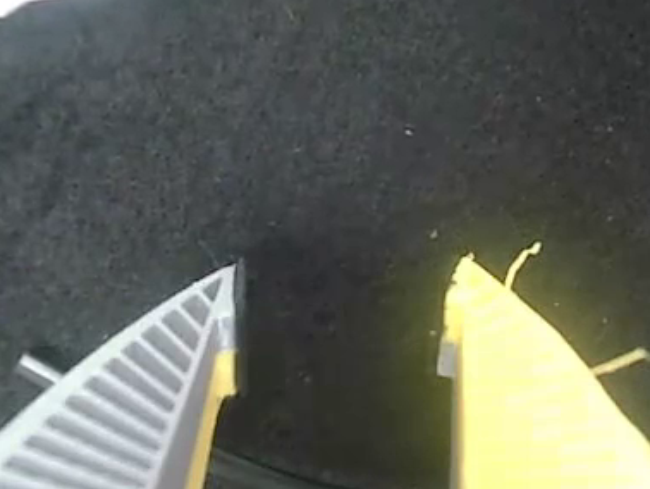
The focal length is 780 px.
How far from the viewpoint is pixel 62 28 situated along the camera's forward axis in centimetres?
11.5

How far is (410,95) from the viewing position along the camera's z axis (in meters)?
0.13

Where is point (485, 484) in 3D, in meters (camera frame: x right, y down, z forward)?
(0.017, 0.025, 0.083)

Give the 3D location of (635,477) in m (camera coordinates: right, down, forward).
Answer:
(0.032, 0.024, 0.084)

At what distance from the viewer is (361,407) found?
0.14 m

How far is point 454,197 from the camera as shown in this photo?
133 mm

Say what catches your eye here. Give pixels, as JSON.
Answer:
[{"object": "thin black cable", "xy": [305, 486]}]

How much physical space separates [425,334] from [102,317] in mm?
54

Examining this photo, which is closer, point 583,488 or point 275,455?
point 583,488

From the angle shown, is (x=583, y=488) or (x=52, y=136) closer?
(x=583, y=488)

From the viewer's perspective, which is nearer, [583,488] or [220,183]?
[583,488]

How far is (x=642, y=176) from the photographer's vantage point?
13.9 centimetres

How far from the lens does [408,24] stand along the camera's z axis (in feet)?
0.41

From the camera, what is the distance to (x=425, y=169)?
0.13 meters

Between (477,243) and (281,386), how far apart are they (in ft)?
0.14

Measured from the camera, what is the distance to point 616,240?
140 millimetres

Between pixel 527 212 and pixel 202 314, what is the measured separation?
6.0 cm

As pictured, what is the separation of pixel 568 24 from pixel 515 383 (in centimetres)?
6.5
